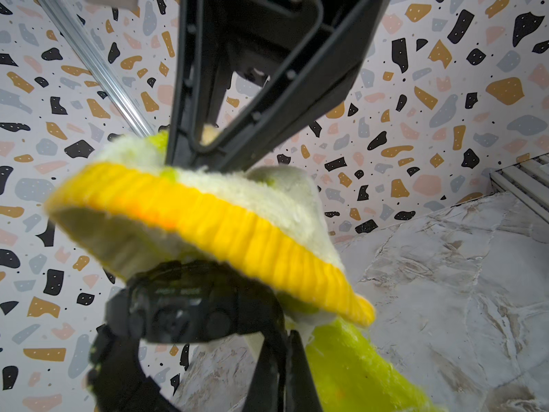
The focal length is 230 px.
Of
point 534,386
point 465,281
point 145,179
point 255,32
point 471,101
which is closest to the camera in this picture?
point 145,179

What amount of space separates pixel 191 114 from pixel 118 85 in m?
0.74

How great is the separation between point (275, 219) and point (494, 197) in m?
0.58

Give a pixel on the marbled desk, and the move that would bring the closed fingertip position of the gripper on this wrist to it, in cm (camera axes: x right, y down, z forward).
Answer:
[485,285], offset (31.0, 5.7, 24.1)

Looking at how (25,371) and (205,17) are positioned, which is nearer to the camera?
(205,17)

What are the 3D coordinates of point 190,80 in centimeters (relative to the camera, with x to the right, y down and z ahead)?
(-2.8, -3.9, 7.9)

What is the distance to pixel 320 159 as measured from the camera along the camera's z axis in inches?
23.82

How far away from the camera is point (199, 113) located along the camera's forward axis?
8.0 centimetres

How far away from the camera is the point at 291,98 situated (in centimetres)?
7.2

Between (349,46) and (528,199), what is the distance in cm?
55.3

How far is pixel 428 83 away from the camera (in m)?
0.48

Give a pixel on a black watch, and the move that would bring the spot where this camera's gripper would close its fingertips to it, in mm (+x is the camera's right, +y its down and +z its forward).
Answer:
[183, 309], offset (-26, -26, -29)

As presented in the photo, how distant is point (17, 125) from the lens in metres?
0.46

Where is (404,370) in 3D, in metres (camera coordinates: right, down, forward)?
(0.176, 0.209, 0.303)

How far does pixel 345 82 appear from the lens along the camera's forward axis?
3.48 inches

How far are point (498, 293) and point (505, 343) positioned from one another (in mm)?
71

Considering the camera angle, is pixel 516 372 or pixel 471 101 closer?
pixel 516 372

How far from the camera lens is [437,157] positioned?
531mm

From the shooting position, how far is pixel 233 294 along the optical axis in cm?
7.1
